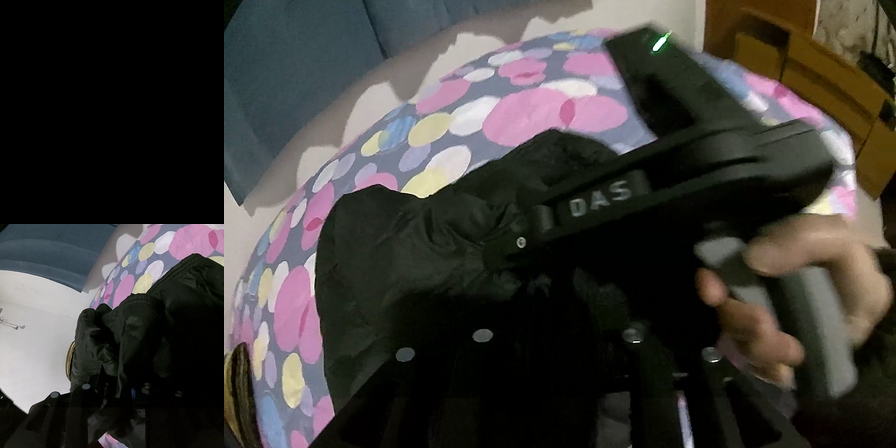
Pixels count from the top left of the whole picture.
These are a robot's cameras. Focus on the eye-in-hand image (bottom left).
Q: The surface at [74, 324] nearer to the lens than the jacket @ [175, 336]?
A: no
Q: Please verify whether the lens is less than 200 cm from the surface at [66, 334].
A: yes
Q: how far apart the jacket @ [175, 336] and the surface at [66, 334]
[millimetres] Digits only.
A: 1348
